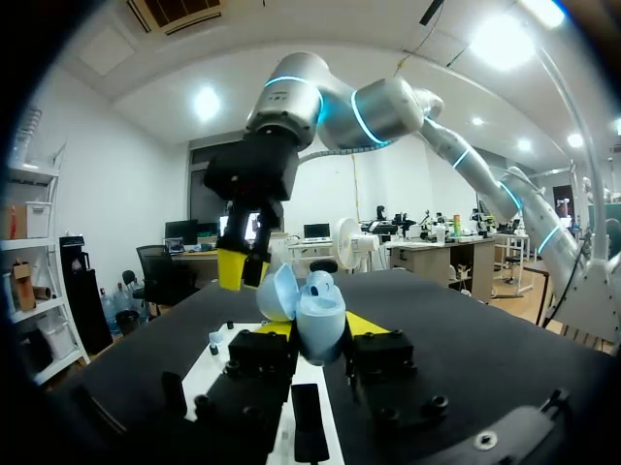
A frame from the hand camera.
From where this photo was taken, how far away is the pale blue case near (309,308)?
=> 9.1 centimetres.
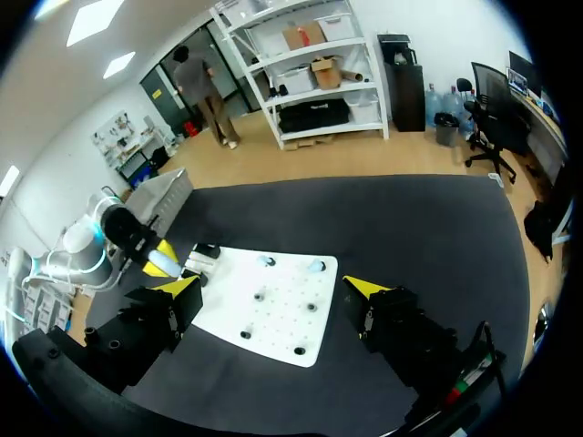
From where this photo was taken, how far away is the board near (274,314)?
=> 24.1 centimetres.
